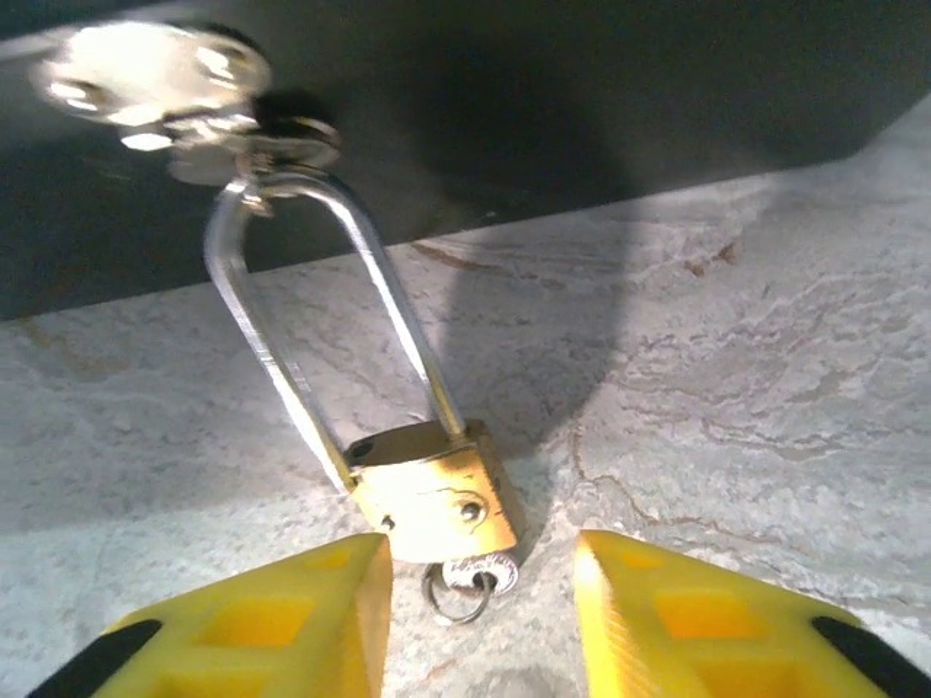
[INFO] required jaw opening for the tiny brass padlock at (x=441, y=498): 0.029 meters
[INFO] range to the tiny brass padlock at (x=441, y=498): 0.107 meters
